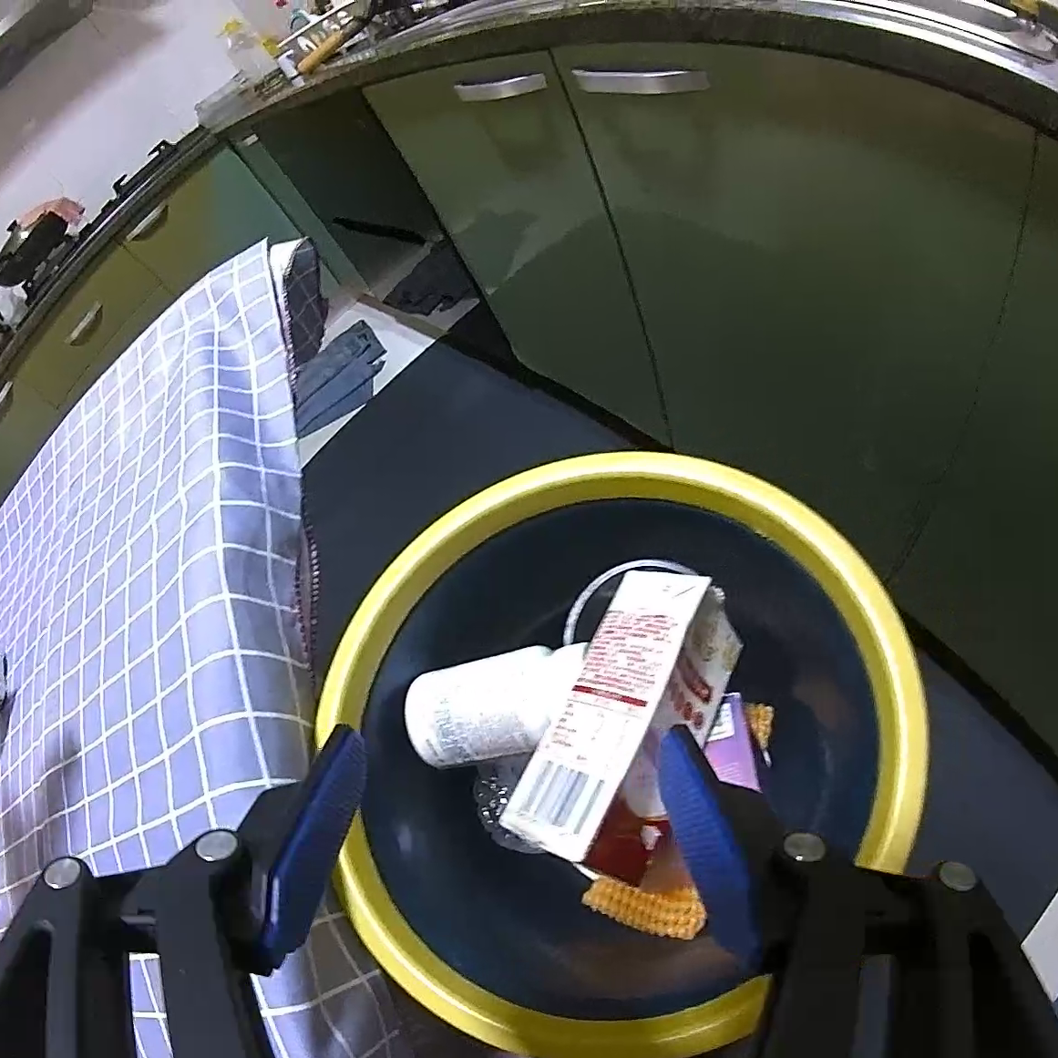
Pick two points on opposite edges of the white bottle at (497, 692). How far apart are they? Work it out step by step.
Actual size ≈ 4.2 cm
Opposite edges: (489, 658), (513, 755)
Size in pixels = √((513 - 489)² + (755 - 658)²) = 100 px
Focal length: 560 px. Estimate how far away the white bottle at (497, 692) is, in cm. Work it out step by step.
Distance from the camera = focal length · actual size / size in pixels = 560 · 4.2 / 100 = 23.5 cm
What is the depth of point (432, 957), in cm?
17.9
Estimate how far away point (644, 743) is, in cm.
18.1
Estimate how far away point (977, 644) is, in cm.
54.2
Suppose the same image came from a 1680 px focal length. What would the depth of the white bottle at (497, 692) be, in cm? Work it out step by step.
Distance from the camera = focal length · actual size / size in pixels = 1680 · 4.2 / 100 = 70.6 cm
